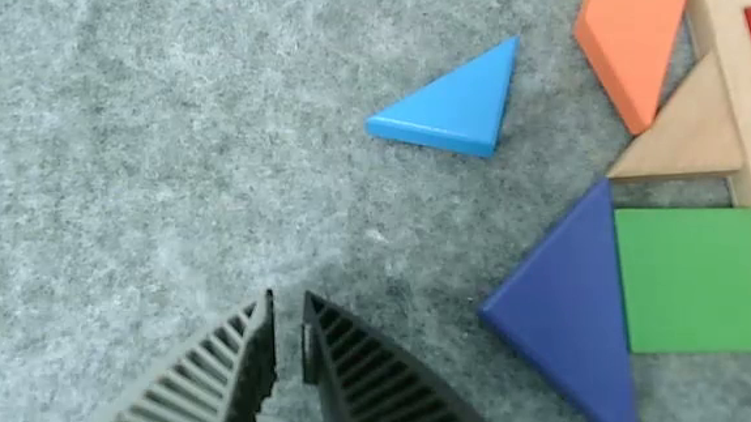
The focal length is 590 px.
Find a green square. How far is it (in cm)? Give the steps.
Position in the image: (688, 278)
Endpoints: (687, 208), (687, 352)
Apparent size = 352 − 208 = 144 px
Physical size ≈ 3.6 cm
Distance = focal length × physical size / apparent size = 590 × 3.6 / 144 = 14.8 cm
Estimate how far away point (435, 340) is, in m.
0.157
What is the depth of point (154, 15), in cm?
17.5
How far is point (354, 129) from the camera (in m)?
0.168
